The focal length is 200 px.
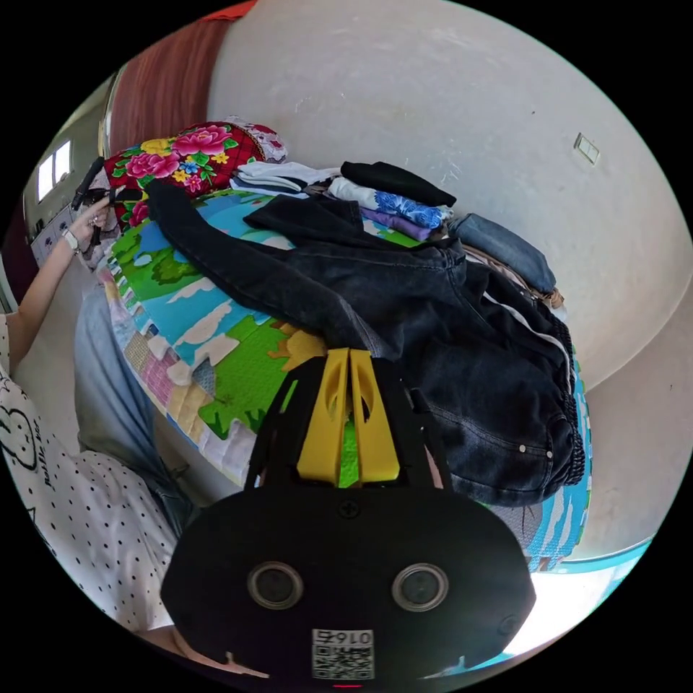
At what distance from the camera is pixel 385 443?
0.220 ft

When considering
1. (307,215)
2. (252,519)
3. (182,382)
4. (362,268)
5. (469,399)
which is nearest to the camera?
(252,519)

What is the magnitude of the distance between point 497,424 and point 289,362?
0.317 metres

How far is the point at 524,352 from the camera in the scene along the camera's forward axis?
0.335 m

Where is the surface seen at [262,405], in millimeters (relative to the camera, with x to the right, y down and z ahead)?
(-104, 64, 223)

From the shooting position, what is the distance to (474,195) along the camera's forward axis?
27.05 inches

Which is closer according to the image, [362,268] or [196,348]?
[196,348]

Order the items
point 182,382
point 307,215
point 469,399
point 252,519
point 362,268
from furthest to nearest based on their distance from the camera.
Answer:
point 307,215 → point 362,268 → point 469,399 → point 182,382 → point 252,519

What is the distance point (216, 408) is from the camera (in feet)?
0.680

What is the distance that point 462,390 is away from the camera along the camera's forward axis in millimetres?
269

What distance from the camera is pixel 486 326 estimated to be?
0.360 meters

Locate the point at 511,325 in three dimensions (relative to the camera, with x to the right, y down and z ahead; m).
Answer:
(0.362, -0.058, 0.363)

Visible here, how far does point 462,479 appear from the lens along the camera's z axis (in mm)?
208

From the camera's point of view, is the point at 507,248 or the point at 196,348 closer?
the point at 196,348

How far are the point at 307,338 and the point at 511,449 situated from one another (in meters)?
0.344

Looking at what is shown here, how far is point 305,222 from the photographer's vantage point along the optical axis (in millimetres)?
436

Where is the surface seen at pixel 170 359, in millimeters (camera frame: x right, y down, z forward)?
(-282, 12, 245)

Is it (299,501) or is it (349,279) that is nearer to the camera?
(299,501)

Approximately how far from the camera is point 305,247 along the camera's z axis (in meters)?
0.371

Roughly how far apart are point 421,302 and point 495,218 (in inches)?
35.03

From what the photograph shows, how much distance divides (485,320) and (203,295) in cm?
54.8

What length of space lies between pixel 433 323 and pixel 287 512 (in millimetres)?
344

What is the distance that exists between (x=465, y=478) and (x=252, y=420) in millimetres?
279
